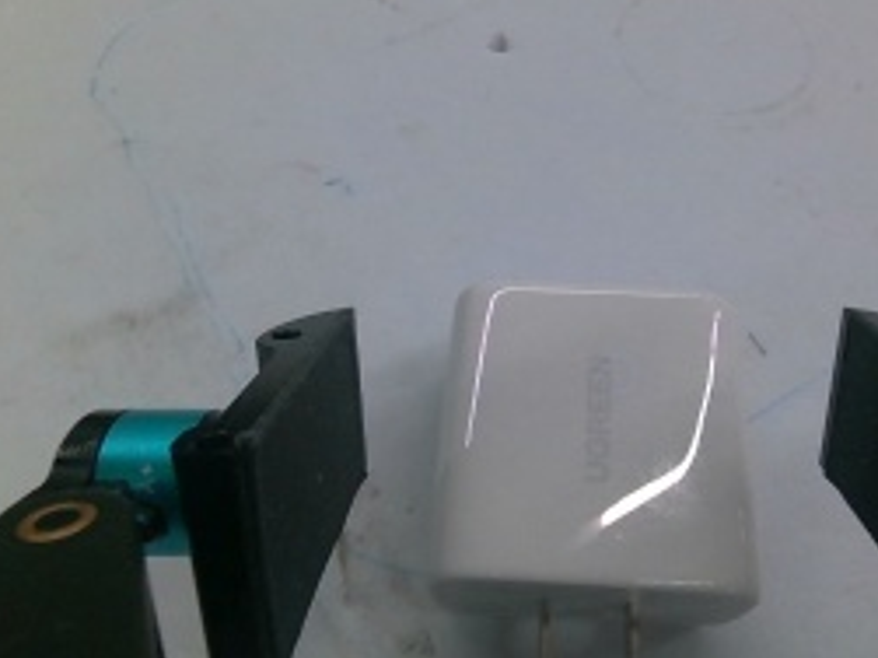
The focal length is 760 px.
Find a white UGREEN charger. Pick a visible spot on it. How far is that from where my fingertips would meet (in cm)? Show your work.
Where the fingertips would meet: at (596, 366), depth ≈ 11.2 cm
White UGREEN charger: at (592, 477), depth ≈ 10.7 cm
Ahead = object depth - fingertip depth = 10.7 - 11.2 = -0.5 cm
Right of the fingertips ≈ -0.1 cm
Down from the fingertips ≈ 1.6 cm
Distance = √(ahead² + right² + down²) = √((-0.5)² + (-0.1)² + 1.6²) = 1.7 cm
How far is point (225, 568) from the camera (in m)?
0.073
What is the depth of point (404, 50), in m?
0.191
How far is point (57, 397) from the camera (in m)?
0.144
